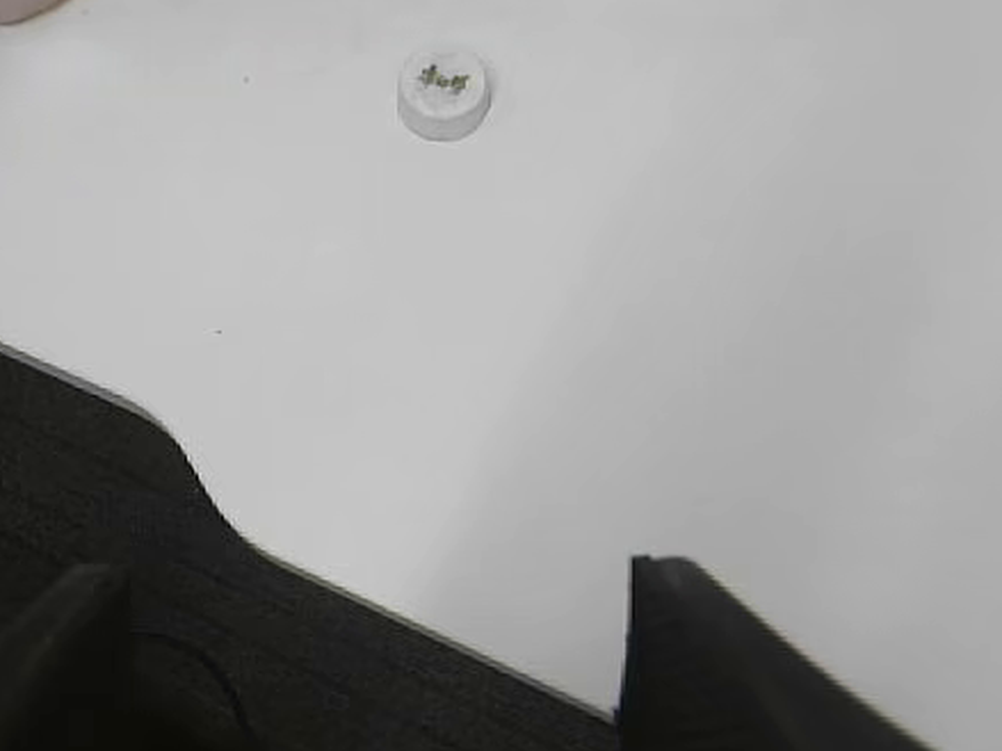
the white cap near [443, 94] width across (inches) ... 1.2
